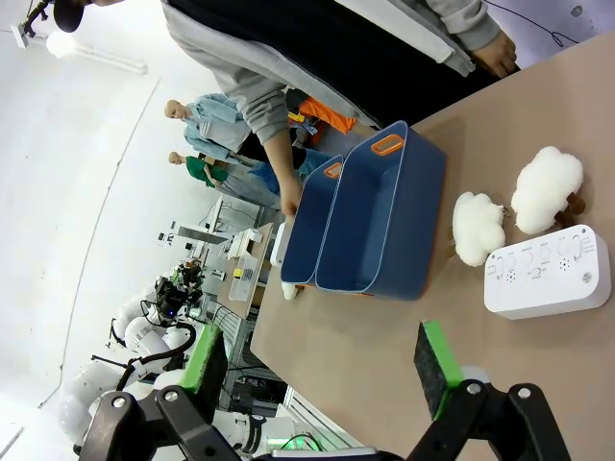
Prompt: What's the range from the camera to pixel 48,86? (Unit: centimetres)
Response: 359.0 centimetres

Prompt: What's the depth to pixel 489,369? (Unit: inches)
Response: 13.4 inches

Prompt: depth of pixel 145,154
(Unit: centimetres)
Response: 429.6 centimetres

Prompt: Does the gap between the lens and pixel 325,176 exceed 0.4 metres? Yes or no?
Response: Yes

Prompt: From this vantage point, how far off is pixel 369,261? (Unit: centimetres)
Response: 64.4 centimetres

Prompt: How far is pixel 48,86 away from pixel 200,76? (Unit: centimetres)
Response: 227.4 centimetres

